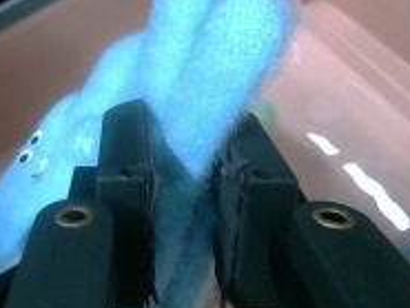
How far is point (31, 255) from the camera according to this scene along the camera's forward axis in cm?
6.2

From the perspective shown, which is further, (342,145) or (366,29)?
(366,29)

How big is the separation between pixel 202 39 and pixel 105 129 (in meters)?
0.026

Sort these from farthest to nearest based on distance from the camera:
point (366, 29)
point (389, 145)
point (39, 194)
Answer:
point (366, 29) → point (389, 145) → point (39, 194)

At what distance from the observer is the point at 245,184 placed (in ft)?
0.263

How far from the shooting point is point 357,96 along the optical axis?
0.874 feet

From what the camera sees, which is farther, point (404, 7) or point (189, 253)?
point (404, 7)

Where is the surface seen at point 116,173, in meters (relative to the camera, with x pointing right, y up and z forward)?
(-0.014, -0.003, 0.075)

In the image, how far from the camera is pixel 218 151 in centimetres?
9.5

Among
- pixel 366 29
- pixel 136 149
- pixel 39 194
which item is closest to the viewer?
pixel 136 149

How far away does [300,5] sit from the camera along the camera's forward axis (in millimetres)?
305

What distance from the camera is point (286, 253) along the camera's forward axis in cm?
7.7

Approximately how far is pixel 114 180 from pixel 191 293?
3.8cm

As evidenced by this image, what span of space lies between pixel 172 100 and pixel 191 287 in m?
0.038

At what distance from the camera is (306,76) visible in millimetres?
278

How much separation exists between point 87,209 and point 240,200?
0.025 m

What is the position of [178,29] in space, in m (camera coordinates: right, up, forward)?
(-0.006, 0.026, 0.101)

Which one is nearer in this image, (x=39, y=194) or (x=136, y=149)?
(x=136, y=149)

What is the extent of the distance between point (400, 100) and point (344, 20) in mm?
62

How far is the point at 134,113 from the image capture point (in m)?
0.095

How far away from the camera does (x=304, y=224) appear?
0.240 ft

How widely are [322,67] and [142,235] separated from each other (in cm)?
22.5

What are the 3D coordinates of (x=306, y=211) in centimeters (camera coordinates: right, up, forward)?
(1.5, -0.9, 7.6)
